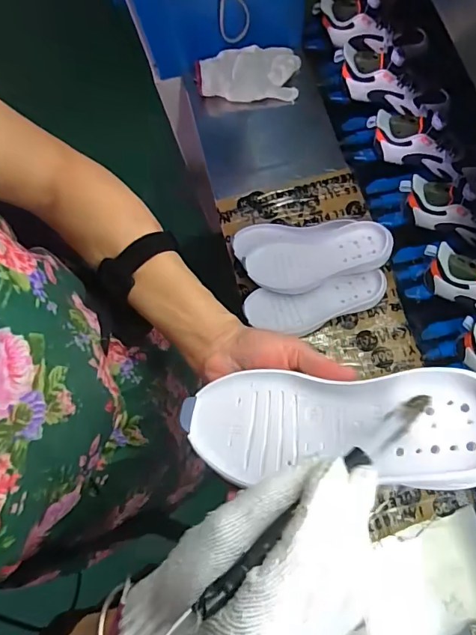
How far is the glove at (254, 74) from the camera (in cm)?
77.8
